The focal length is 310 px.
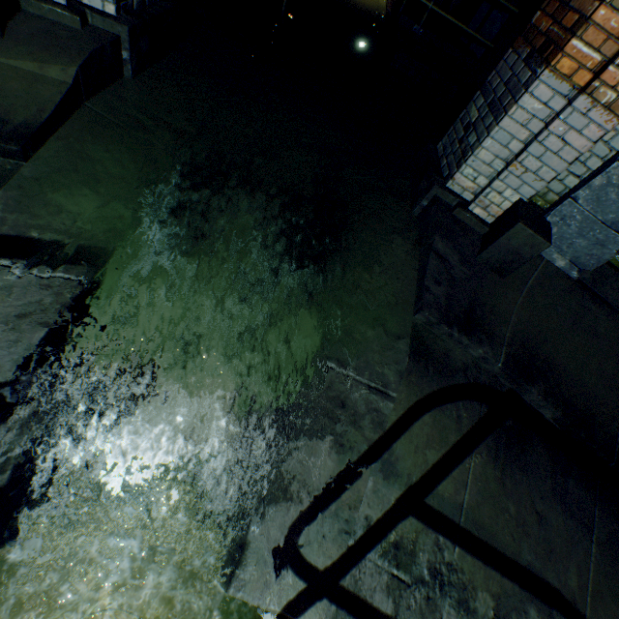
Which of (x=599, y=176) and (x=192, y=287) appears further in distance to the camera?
(x=599, y=176)

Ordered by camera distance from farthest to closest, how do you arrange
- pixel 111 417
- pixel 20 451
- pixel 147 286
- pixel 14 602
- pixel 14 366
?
pixel 14 602
pixel 147 286
pixel 111 417
pixel 14 366
pixel 20 451

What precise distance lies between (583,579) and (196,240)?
339 centimetres

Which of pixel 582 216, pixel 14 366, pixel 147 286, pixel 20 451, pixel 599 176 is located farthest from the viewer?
pixel 582 216

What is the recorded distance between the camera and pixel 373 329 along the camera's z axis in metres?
2.39

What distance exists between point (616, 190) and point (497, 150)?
0.95 meters

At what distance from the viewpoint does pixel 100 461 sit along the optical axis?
5.55 feet

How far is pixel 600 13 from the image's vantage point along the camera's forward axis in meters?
2.08

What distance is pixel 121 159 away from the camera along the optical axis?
92.0 inches

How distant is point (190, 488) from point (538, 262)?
347 centimetres

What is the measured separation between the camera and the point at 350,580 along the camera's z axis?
1.45 metres

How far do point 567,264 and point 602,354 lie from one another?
88 cm

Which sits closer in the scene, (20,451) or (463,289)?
(20,451)

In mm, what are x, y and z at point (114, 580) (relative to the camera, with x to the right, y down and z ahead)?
(-5569, 7752, 8844)

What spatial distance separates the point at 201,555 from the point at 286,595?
1068 cm

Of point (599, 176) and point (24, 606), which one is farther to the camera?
point (24, 606)

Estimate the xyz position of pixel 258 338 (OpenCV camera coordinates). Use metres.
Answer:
(-0.36, 0.21, 2.17)

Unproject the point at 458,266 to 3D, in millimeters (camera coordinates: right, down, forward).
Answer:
(1375, -396, 2848)

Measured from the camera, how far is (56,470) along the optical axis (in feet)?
5.32

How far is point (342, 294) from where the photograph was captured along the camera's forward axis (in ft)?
8.17

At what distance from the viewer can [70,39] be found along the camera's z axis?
2.27 metres

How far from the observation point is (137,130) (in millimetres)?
2564

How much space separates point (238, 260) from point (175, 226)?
1.76 feet
